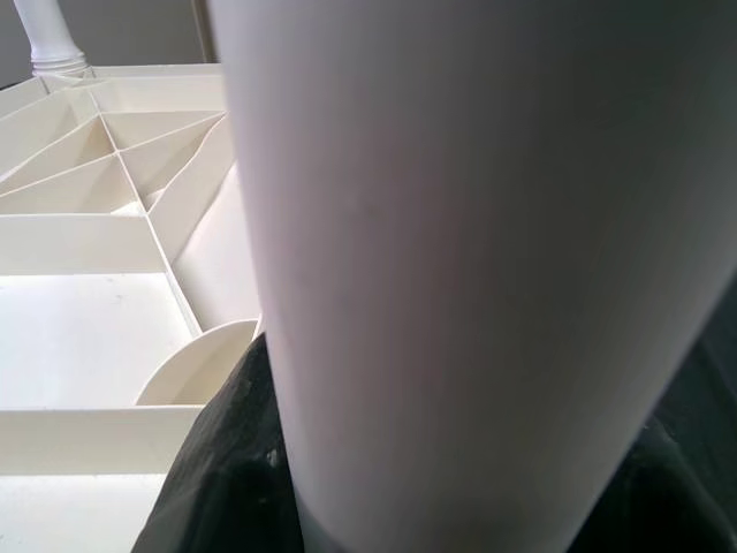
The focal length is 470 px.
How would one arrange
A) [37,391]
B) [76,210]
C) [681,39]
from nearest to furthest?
[681,39]
[37,391]
[76,210]

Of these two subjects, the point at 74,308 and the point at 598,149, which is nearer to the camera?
the point at 598,149

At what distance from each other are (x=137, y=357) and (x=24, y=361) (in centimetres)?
4.5

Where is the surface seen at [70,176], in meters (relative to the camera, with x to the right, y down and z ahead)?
(-0.170, -0.055, 0.264)

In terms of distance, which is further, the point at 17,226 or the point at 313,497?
the point at 17,226

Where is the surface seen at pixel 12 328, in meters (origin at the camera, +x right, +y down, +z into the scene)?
(-0.147, 0.023, 0.190)

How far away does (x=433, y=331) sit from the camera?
0.050 meters

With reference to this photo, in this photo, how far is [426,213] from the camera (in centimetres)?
4.5

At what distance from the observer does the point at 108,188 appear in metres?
0.266

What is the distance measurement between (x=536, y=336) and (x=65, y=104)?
1.541 ft

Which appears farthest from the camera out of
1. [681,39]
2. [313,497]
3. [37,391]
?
[37,391]

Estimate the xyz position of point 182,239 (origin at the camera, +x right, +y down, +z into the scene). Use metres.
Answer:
(-0.094, -0.017, 0.236)

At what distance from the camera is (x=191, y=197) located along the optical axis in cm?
26.6

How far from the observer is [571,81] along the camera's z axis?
0.040 m

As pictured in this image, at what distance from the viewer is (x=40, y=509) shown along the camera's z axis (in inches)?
4.76

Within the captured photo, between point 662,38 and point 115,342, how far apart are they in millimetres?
191

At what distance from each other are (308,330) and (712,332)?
0.068 m

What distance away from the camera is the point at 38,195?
0.842ft

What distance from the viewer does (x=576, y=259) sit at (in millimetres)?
46

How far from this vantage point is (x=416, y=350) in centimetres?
5.2

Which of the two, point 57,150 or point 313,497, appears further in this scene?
point 57,150

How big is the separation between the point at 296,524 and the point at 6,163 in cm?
38.5

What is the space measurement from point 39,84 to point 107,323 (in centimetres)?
34.6
